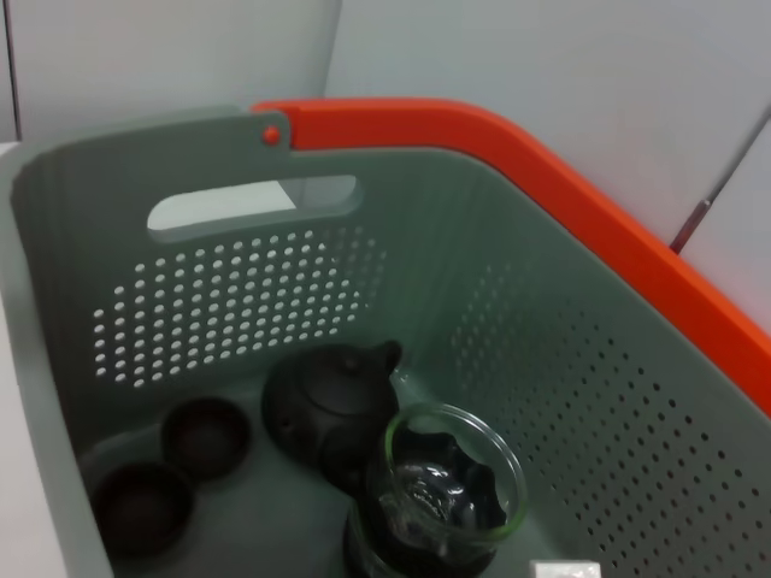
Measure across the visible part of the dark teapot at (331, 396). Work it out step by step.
Actual span ≈ 7.1 cm
Endpoints: (299, 459), (356, 348)
Span in pixels = sqrt((356 - 299)^2 + (459 - 348)^2) = 125 px
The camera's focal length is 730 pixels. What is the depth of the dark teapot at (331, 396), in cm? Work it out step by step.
Distance from the camera = focal length * actual span / span in pixels = 730 * 7.1 / 125 = 41.5 cm
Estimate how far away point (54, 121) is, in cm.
60.2
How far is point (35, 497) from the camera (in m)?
0.373
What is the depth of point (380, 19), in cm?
55.7
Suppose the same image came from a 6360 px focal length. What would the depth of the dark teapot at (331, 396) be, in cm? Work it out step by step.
Distance from the camera = focal length * actual span / span in pixels = 6360 * 7.1 / 125 = 361.2 cm
